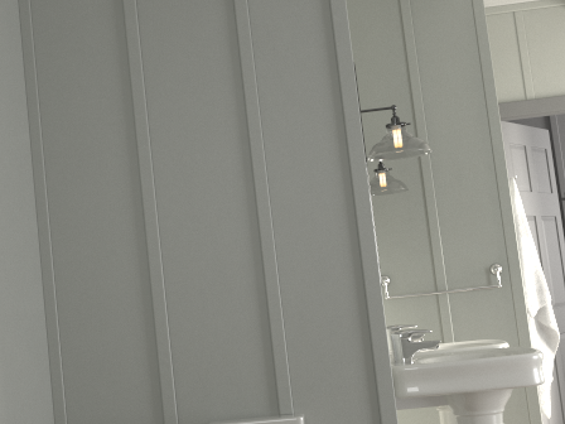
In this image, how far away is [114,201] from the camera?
3934mm

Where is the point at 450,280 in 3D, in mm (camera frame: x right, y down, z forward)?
(825, 337, 5610)

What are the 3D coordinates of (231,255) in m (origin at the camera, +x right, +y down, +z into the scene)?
(-0.18, 0.15, 3.90)

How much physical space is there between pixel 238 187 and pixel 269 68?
0.43m

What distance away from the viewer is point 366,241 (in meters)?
3.87

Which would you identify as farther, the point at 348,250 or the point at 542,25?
the point at 542,25

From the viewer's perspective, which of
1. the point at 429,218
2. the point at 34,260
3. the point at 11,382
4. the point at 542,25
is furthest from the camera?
the point at 542,25

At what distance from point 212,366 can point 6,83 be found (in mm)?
1203

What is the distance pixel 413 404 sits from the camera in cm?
421

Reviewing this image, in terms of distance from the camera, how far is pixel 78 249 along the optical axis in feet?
12.9

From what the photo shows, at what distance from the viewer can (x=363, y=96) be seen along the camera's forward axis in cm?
570

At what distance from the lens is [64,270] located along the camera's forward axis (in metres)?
3.92

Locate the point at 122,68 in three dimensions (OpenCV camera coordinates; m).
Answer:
(-0.57, -0.52, 3.97)

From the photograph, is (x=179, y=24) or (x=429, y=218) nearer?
(x=179, y=24)

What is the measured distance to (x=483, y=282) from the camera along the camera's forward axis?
5599 millimetres

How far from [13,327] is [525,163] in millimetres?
4225

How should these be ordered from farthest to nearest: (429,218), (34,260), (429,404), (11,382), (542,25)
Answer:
(542,25), (429,218), (429,404), (34,260), (11,382)

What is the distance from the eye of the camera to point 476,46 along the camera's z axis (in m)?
5.69

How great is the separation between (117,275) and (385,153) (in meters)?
1.03

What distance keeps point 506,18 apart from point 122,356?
3.79 metres

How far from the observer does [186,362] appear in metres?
3.88

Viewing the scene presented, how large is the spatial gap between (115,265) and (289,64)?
3.08ft

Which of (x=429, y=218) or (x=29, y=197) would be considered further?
(x=429, y=218)
